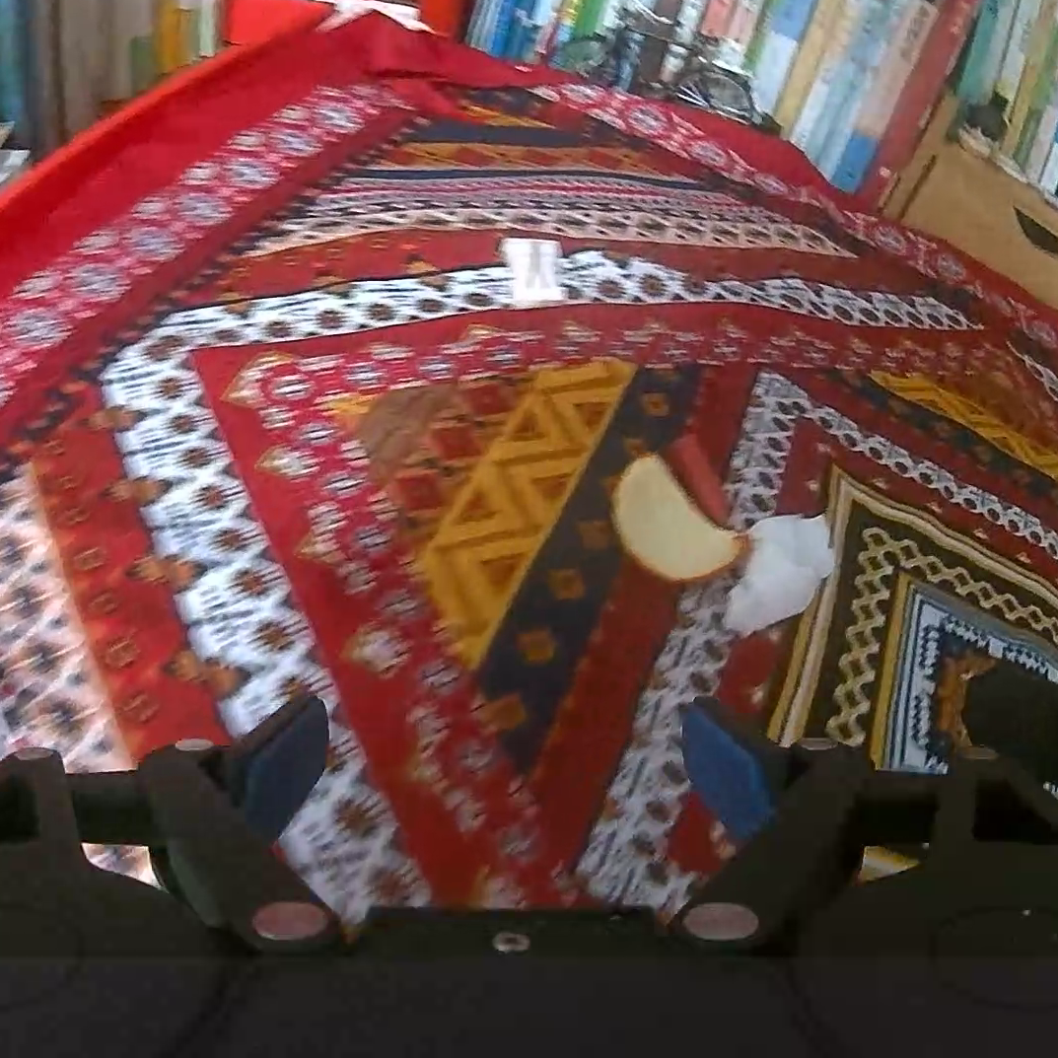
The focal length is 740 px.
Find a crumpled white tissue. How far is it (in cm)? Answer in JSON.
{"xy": [781, 572], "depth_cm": 26.9}
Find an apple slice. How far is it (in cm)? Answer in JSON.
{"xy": [667, 531], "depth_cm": 29.4}
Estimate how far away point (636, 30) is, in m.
0.480
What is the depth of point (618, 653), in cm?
26.3
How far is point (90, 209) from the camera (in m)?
0.316
